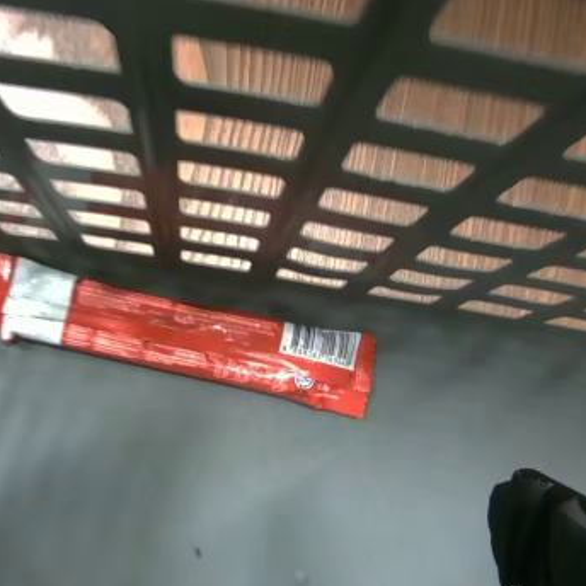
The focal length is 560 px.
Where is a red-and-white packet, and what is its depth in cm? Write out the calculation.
Location: (295, 361)
Edges: (171, 370), (185, 305)
Size in pixels = √((185 − 171)² + (370 − 305)²) = 66 px
Physical size ≈ 2.6 cm
Depth = focal length × physical size ÷ size in pixels = 560 × 2.6 ÷ 66 = 22.1 cm
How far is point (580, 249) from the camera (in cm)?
14.6
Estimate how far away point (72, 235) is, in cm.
19.9
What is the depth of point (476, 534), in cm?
22.5
